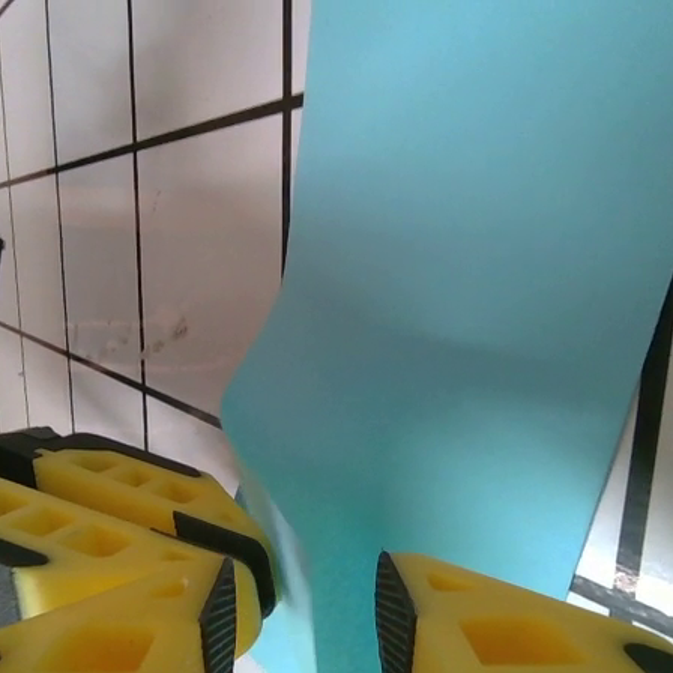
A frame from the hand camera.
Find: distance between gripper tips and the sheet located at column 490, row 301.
6.6 cm
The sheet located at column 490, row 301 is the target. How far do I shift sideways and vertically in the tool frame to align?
right by 3.7 cm, then up by 3.1 cm
